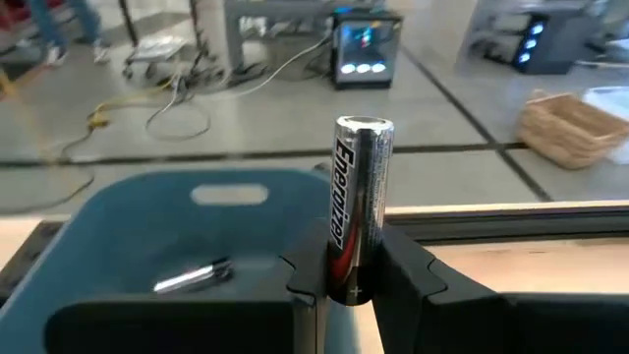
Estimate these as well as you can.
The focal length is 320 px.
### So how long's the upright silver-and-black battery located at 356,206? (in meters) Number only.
0.048

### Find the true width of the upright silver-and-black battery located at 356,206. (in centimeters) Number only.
1.3

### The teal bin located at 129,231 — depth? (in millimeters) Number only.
190

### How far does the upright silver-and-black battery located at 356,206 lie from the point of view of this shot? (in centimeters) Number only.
7.3

